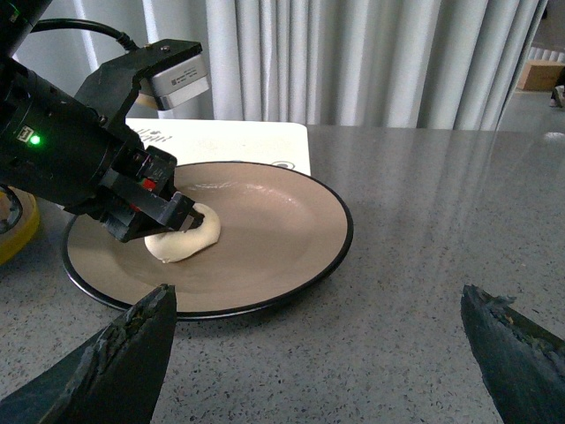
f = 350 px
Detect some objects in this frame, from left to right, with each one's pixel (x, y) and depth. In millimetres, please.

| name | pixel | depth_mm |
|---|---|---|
| yellow round object | [11, 242] | 313 |
| brown plate | [283, 230] | 318 |
| white curtain | [430, 64] | 661 |

